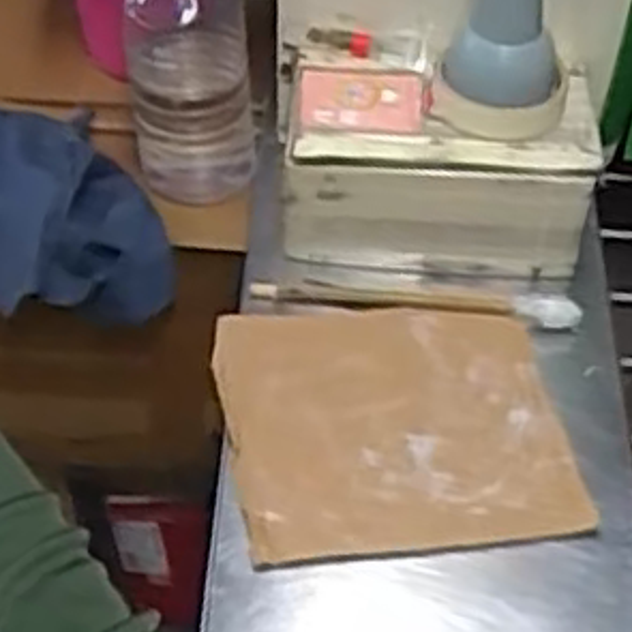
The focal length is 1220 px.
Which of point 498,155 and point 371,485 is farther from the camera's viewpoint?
point 498,155

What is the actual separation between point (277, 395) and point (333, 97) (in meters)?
0.211

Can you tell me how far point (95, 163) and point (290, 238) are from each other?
0.895 feet

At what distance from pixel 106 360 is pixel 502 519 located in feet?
1.696

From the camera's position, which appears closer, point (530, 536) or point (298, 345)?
point (530, 536)

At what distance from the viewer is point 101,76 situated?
1102 mm

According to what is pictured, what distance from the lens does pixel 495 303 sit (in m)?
0.779

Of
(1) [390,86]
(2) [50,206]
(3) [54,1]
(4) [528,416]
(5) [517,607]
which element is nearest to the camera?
(5) [517,607]

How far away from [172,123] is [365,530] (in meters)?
0.398

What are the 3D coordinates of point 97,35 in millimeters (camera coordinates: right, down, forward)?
(-189, -243, 1079)

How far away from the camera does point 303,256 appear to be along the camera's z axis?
81.0 centimetres

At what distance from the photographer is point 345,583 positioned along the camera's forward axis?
64.4 centimetres

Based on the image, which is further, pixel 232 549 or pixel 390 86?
pixel 390 86

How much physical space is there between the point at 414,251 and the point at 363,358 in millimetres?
94

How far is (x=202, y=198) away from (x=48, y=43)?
22.5 cm

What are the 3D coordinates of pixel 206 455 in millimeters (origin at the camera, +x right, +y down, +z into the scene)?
(-99, 126, 1101)

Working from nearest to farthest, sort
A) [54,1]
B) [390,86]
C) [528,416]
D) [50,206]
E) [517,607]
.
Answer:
[517,607], [528,416], [390,86], [50,206], [54,1]

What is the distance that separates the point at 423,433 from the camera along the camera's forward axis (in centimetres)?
70.2

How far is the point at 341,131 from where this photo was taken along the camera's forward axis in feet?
2.533

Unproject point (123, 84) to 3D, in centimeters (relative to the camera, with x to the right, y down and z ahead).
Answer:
(-16.9, -20.2, 108.8)

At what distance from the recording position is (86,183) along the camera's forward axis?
100.8cm

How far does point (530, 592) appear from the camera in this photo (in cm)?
64.1

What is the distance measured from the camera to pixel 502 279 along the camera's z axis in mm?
808
